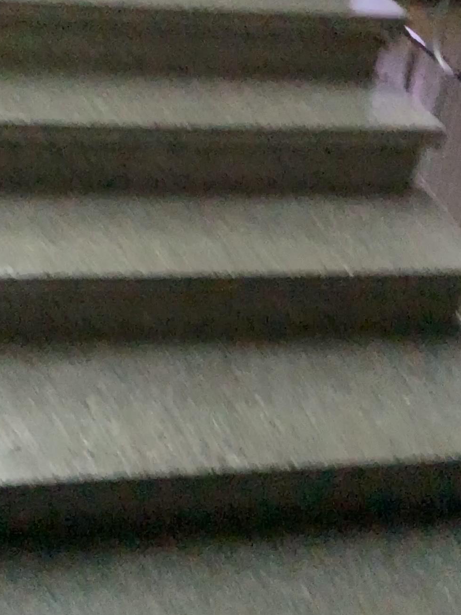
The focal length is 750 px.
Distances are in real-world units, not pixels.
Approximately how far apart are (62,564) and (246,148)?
2.80 feet

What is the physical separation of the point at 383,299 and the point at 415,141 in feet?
1.22

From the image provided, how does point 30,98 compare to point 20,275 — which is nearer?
point 20,275

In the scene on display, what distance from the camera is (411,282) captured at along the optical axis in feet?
4.68

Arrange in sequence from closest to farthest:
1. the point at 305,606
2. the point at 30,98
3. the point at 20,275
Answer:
the point at 305,606 < the point at 20,275 < the point at 30,98

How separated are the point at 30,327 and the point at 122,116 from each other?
47cm

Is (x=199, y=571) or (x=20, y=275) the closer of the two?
(x=199, y=571)

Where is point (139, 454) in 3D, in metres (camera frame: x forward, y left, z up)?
(1.16, 0.14, -0.23)

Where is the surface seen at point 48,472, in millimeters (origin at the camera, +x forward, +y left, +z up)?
(1138, 276, -249)

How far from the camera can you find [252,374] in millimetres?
1321

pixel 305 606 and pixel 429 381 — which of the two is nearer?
pixel 305 606

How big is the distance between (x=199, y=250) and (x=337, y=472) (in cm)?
46

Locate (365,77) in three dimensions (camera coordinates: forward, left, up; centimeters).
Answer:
(173, -32, 54)

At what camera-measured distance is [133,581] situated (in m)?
1.13

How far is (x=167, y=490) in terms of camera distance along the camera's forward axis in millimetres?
1192

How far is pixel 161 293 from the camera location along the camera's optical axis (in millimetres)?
1347

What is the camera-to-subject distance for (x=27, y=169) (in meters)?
1.44

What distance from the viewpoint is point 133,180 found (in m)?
1.50

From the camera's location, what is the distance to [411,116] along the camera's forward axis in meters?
1.58

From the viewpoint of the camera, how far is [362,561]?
1211mm

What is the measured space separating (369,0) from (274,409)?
3.61 feet

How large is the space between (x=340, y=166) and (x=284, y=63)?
0.28m

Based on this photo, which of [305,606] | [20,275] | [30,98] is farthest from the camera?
[30,98]
